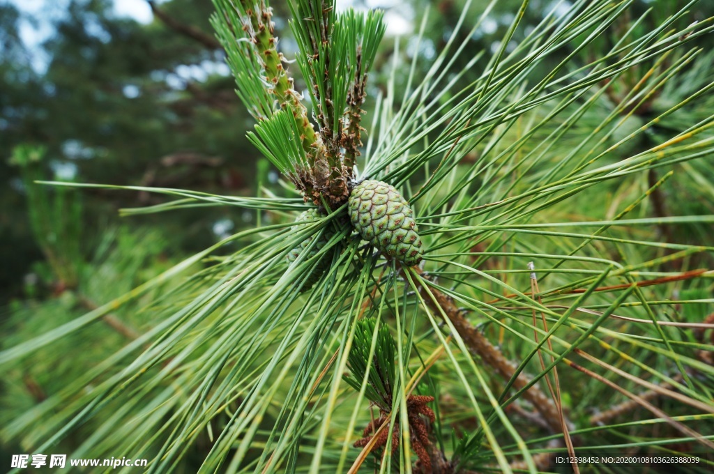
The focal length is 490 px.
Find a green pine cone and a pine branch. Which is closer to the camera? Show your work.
Green pine cone: at (385, 220), depth: about 21.5 cm
Pine branch: at (487, 351), depth: about 27.0 cm
Comparison: 21.5 < 27.0
Closer to the camera: green pine cone
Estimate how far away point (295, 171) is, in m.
0.226
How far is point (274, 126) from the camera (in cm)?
20.3
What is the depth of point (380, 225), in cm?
21.6
